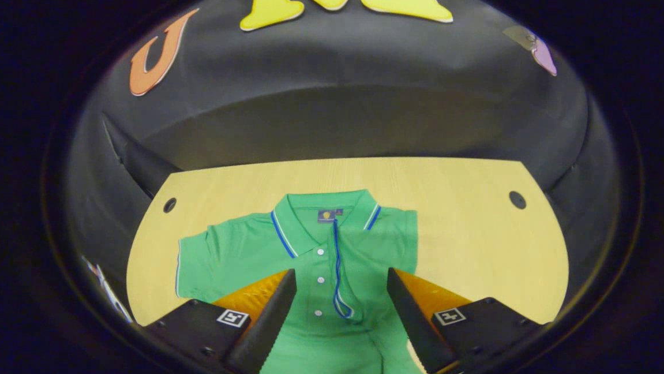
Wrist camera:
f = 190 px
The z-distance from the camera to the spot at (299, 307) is 7.3 inches.
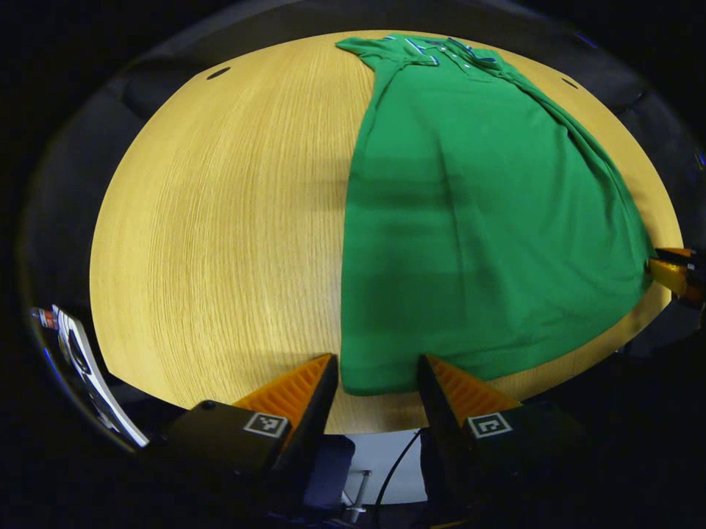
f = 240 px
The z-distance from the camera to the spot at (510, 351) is 4.6 inches.
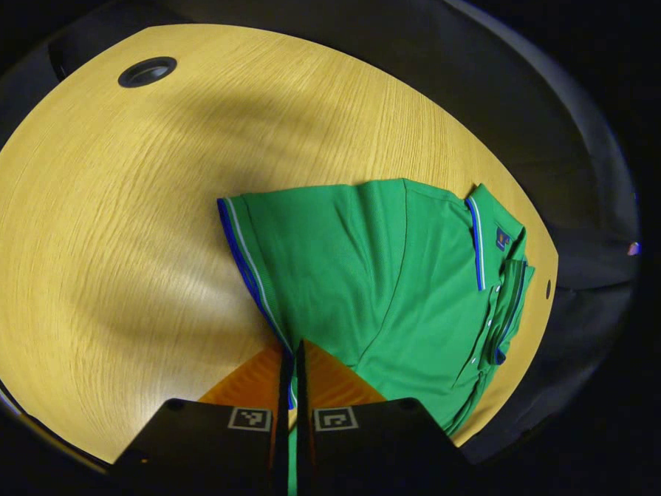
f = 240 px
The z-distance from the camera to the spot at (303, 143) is 5.7 inches.
